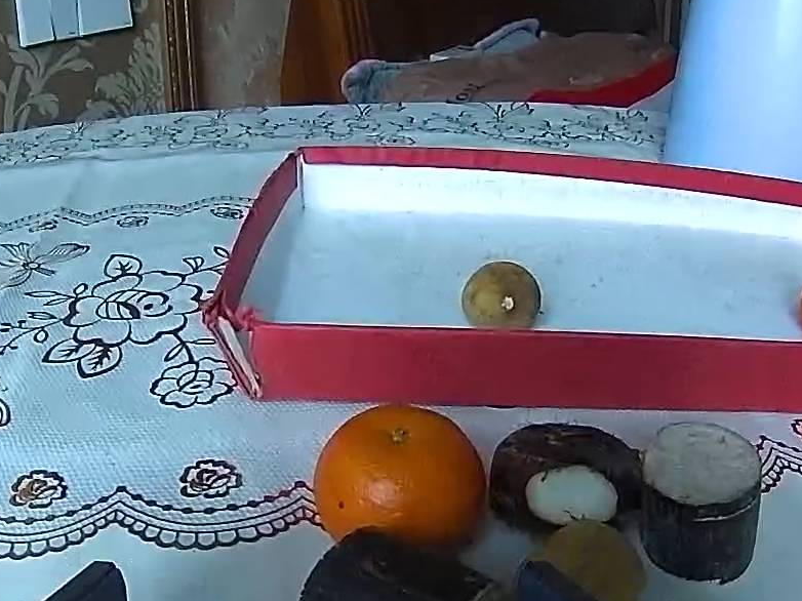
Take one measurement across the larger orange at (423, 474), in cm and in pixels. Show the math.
Real size ≈ 4.2 cm
Endpoints: (314, 470), (486, 477)
Apparent size = sqrt((486 - 314)^2 + (477 - 470)^2) = 172 px
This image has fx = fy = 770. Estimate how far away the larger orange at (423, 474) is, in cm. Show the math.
Depth = focal length * real size / apparent size = 770 * 4.2 / 172 = 18.8 cm
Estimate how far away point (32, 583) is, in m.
0.186
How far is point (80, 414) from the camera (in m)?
0.251
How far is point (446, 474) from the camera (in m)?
0.182
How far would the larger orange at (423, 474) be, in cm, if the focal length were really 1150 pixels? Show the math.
Depth = focal length * real size / apparent size = 1150 * 4.2 / 172 = 28.1 cm
